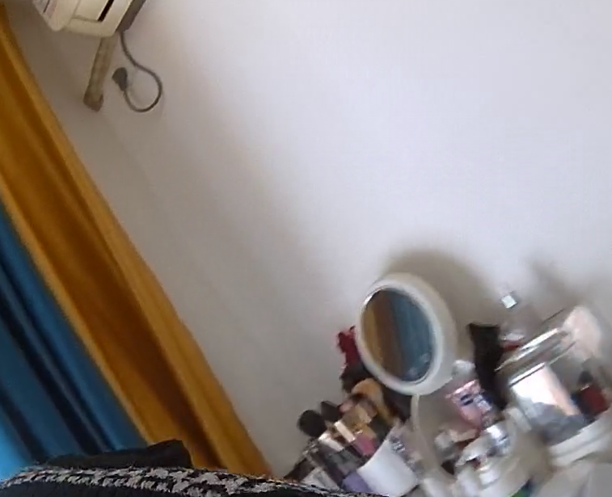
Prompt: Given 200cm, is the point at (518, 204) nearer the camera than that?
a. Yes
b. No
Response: a.

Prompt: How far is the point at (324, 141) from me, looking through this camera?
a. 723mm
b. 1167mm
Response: b.

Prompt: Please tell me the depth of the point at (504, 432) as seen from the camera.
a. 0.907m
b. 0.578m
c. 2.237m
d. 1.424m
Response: a.

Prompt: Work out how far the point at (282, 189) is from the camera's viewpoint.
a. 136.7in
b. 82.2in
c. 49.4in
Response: c.

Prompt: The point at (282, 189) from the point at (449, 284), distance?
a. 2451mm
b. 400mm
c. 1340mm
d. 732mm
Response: b.

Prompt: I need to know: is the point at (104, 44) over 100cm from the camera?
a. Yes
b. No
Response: a.

